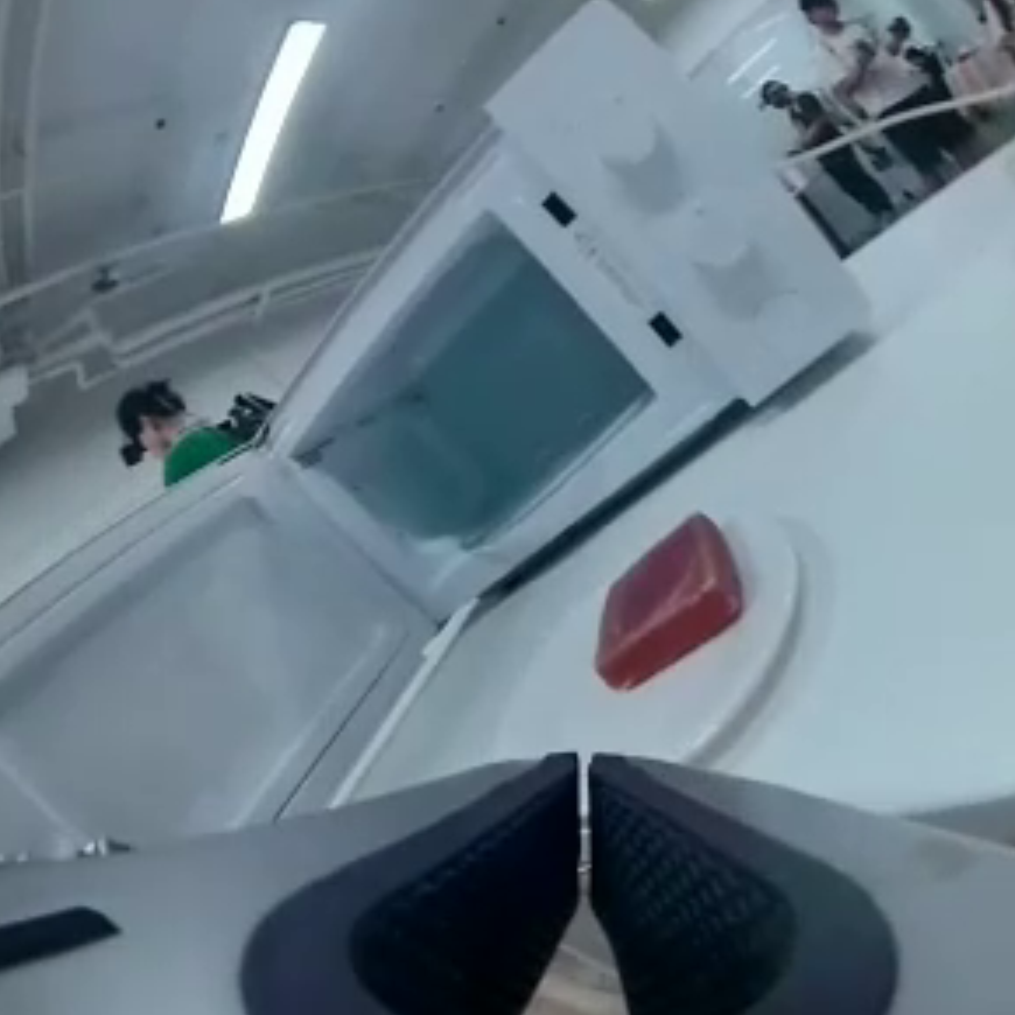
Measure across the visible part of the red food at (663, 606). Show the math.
Actual span ~ 6.1 cm
Edges: (597, 656), (729, 557)
Span in the image = sqrt((729 - 597)**2 + (656 - 557)**2) = 165 px
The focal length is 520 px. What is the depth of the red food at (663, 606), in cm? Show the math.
Distance from the camera = focal length * actual span / span in the image = 520 * 6.1 / 165 = 19.2 cm
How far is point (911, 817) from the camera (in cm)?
8.7
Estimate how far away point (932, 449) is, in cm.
17.4
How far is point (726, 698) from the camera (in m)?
0.149
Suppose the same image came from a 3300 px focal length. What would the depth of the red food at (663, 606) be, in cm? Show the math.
Distance from the camera = focal length * actual span / span in the image = 3300 * 6.1 / 165 = 122.0 cm
